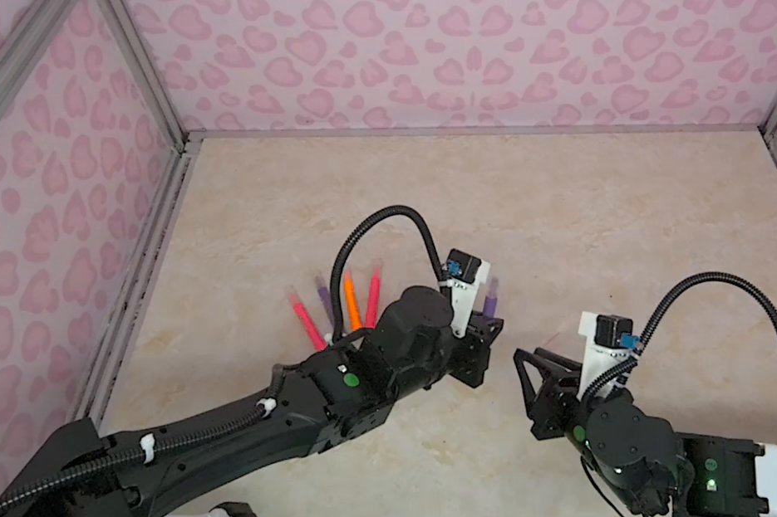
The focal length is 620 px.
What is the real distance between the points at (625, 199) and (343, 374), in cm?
70.2
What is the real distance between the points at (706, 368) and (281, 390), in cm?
64.8
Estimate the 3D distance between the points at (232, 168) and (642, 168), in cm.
78.4
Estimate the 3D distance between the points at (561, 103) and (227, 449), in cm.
91.9
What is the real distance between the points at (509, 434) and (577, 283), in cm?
27.1
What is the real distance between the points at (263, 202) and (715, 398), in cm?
80.1
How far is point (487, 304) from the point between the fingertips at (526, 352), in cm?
7.4
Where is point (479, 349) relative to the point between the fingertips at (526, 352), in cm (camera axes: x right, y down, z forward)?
-5.9, -1.7, -5.1
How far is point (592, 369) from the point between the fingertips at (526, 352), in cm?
10.9
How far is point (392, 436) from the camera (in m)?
0.86
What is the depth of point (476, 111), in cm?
123.7
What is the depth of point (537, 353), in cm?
74.3
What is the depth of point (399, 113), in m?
1.24
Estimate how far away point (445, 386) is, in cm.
90.9
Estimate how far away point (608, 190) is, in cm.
114.0
